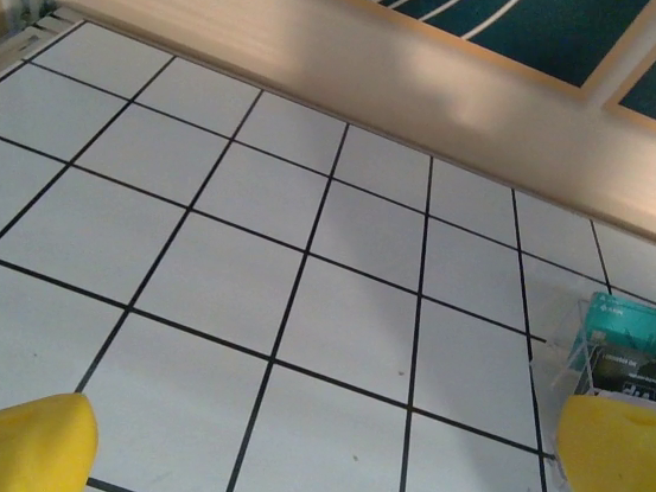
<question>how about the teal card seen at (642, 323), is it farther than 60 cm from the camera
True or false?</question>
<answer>False</answer>
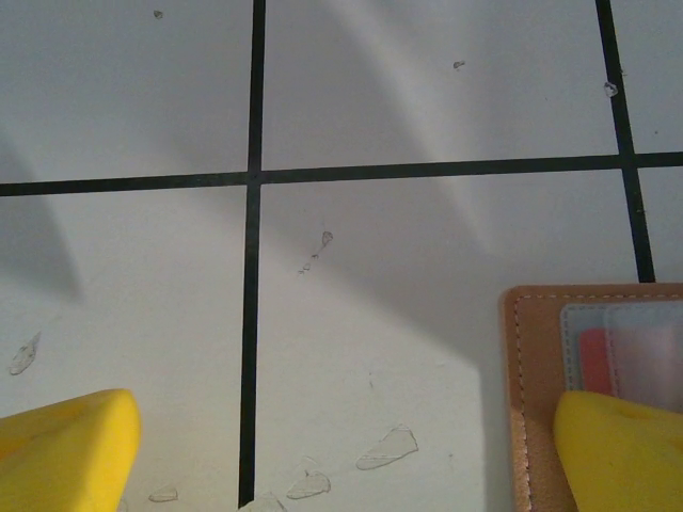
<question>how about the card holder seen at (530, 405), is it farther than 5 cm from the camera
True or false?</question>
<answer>True</answer>
